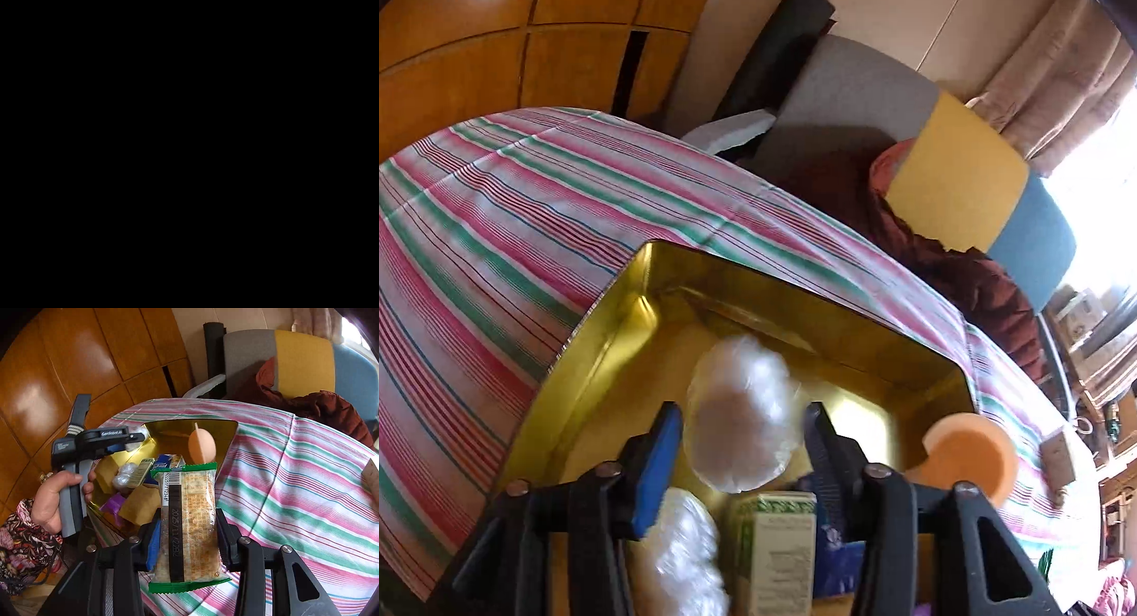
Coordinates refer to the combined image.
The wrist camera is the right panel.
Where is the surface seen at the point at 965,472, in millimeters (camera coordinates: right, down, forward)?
(121, 91, 134)

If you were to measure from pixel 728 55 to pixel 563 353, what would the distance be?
1.241m

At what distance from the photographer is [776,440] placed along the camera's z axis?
0.121 metres

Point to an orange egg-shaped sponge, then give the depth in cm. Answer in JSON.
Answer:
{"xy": [971, 454], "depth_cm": 13.7}

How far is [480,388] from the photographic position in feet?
0.417

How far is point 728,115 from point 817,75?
12.34 inches

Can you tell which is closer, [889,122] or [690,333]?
[690,333]

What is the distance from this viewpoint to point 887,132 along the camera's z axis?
2.397ft

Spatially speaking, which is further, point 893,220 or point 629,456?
point 893,220

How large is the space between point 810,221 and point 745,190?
0.088 m

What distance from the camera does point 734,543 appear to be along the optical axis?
0.125 metres

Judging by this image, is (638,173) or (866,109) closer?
(638,173)

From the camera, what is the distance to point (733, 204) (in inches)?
13.42

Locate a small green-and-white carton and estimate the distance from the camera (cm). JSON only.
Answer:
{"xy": [779, 558], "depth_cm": 10.7}

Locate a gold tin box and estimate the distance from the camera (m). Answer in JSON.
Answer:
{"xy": [626, 294], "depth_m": 0.182}

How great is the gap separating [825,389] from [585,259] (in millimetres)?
208

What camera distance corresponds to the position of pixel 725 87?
0.985 metres

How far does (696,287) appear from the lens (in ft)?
0.720

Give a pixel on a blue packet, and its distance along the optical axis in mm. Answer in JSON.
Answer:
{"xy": [832, 547], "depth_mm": 118}

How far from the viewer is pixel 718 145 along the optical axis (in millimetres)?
528

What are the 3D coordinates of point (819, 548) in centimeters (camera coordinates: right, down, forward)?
(3.1, 11.3, 11.6)
